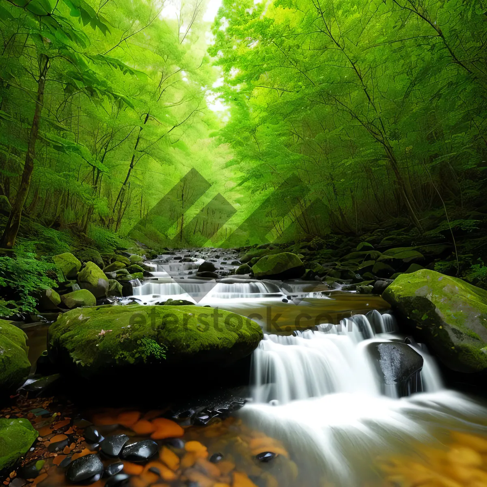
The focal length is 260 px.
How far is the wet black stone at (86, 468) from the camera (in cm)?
181.2
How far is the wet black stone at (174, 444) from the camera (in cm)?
219.5
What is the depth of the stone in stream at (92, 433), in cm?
213.5
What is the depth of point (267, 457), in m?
2.164
